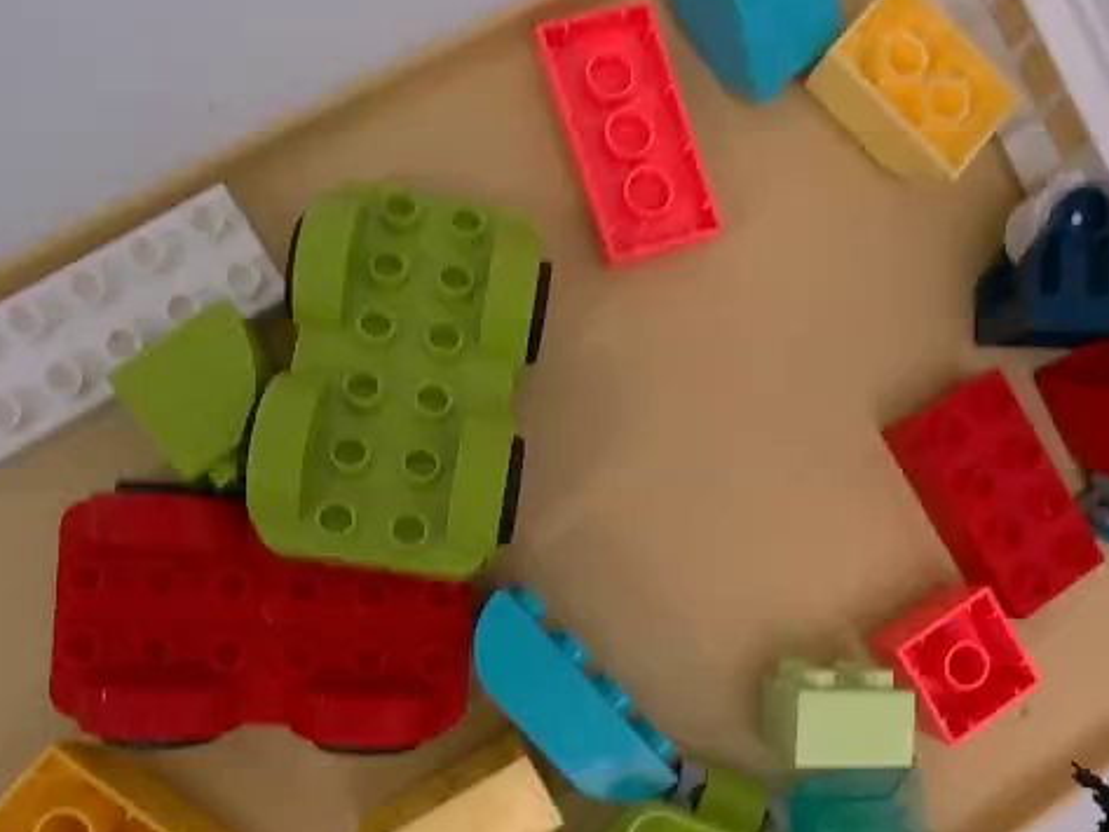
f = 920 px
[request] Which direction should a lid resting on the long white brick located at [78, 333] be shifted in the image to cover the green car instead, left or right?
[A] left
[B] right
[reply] B
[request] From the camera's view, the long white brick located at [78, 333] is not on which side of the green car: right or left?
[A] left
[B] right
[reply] B
